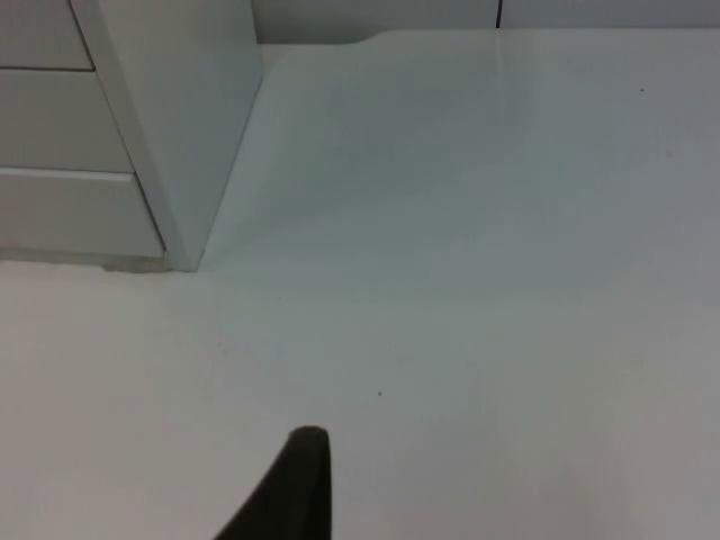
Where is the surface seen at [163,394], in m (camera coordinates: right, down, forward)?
(-0.128, 0.069, 0.451)

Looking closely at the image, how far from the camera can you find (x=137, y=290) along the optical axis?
51.1 centimetres

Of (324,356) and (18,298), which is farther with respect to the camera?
(18,298)

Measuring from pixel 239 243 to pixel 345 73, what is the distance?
0.246 meters

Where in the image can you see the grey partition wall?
(371, 15)

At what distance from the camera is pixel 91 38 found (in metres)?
0.373

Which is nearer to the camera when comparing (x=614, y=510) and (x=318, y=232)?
(x=614, y=510)

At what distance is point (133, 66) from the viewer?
39.9cm

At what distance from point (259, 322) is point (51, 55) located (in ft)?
0.688

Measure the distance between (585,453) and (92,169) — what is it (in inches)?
13.94

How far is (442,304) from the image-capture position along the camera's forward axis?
489 millimetres

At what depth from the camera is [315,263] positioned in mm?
520

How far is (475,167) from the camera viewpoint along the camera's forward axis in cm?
58.4

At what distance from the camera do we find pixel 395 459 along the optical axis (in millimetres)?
413

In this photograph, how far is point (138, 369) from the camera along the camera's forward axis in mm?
465

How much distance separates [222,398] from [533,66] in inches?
17.78

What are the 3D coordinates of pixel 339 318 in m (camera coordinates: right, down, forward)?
(-0.014, 0.021, 0.485)

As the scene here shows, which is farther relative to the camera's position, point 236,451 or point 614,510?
point 236,451
